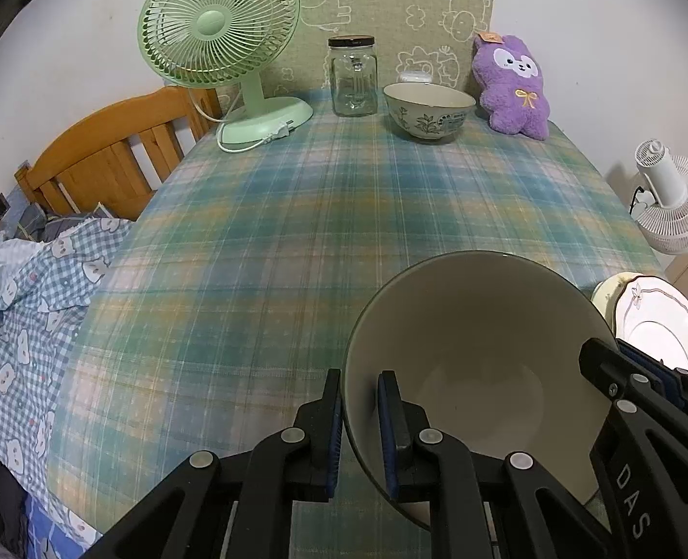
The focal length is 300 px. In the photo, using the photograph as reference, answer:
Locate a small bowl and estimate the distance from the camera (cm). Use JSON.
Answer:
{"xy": [429, 111], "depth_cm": 31.0}

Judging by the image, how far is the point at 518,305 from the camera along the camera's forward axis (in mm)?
133

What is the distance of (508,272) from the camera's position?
0.133 metres

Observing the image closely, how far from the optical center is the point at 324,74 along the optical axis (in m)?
0.501

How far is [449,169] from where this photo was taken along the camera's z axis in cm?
33.4

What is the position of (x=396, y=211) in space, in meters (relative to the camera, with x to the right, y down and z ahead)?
(0.052, -0.068, 0.288)

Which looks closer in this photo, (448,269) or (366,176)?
(448,269)

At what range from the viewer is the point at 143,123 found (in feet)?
1.725

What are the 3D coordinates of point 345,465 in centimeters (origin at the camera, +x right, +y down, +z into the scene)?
(0.0, 11.2, 15.5)

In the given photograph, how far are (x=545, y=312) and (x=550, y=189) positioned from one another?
0.946 ft

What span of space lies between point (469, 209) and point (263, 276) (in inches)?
8.44

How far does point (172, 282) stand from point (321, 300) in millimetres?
151

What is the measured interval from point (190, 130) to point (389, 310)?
2.302 ft

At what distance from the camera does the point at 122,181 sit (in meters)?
0.662

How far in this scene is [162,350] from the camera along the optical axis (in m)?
0.211

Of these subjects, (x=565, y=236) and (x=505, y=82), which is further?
(x=505, y=82)

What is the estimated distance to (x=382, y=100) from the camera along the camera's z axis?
49.1 centimetres

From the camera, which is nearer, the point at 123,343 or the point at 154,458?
the point at 154,458
